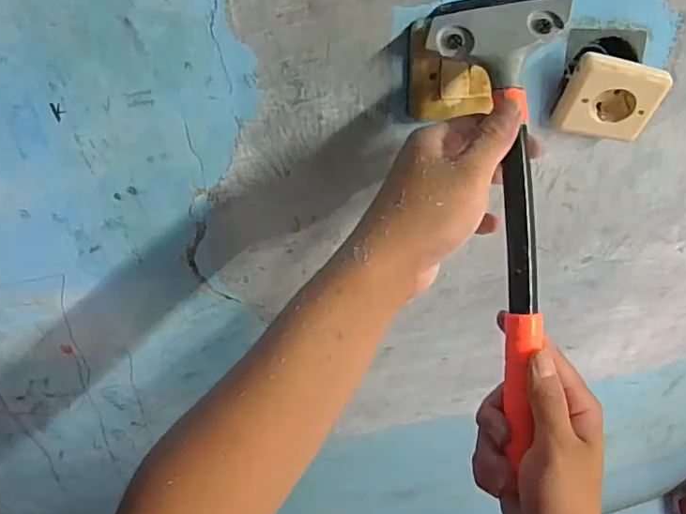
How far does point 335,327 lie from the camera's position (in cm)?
31.8

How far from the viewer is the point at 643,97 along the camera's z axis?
387 millimetres

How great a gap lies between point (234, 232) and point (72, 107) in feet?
0.551

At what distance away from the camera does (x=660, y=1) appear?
1.200 ft

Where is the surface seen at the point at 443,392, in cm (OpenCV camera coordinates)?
(13.1, 17.1, 72.2)

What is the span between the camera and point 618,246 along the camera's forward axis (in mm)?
570

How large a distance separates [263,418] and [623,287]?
496mm

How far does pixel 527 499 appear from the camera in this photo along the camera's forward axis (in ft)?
1.027

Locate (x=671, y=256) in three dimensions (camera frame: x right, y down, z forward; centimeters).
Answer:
(38.5, -0.9, 59.7)

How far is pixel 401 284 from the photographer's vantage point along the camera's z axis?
323mm

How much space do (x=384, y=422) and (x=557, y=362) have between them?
1.531 ft

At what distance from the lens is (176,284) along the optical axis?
19.72 inches

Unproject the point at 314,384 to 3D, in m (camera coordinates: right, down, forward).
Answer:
(-0.016, 0.073, 0.324)

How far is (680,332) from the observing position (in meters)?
0.747

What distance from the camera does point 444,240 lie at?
1.026 feet
